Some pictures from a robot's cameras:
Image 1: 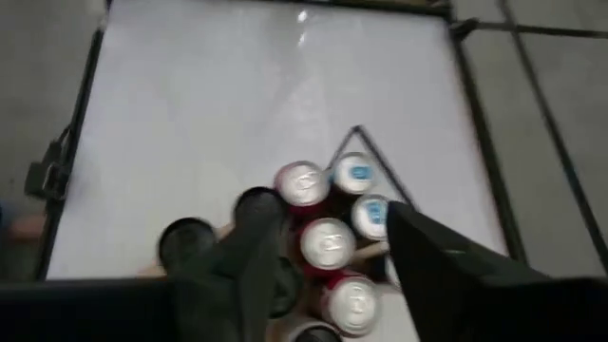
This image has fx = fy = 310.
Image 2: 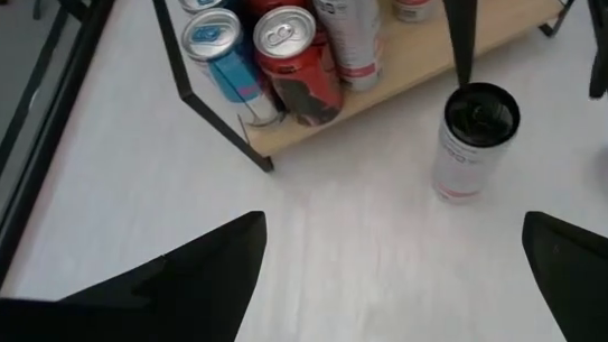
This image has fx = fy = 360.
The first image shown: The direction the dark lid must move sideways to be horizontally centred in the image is right.
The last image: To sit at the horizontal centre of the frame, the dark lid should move left.
